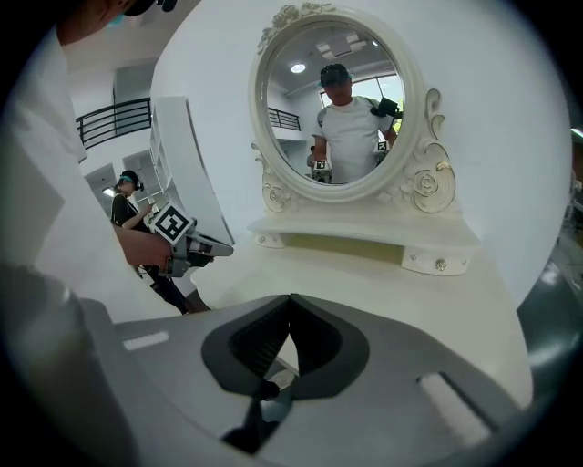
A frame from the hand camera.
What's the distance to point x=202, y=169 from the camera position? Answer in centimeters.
Around 94.3 centimeters.
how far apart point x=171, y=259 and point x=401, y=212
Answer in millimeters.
Around 594 millimeters.
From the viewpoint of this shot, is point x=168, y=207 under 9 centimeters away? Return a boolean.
False
